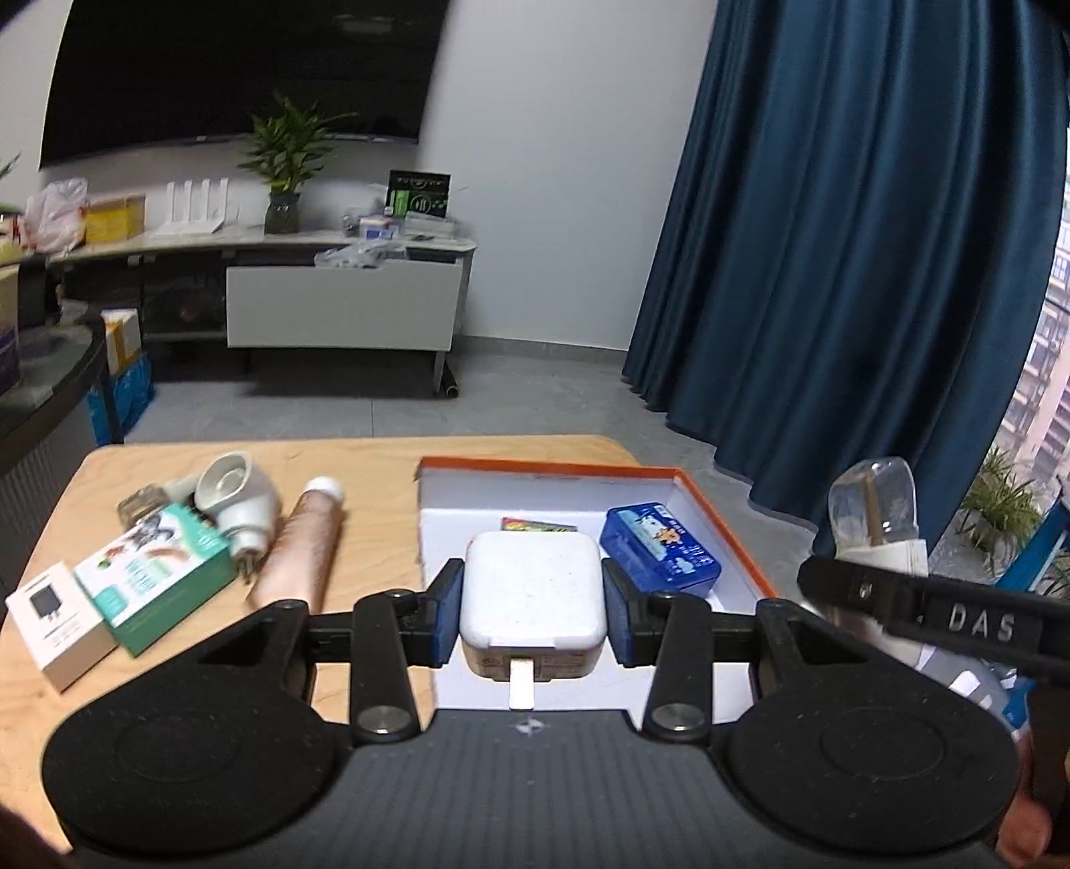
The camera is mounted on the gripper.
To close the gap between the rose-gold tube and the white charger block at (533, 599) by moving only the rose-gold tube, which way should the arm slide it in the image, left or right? Right.
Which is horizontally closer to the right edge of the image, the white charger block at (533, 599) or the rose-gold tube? The white charger block.
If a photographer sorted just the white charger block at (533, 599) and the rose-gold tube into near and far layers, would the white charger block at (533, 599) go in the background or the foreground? The foreground.
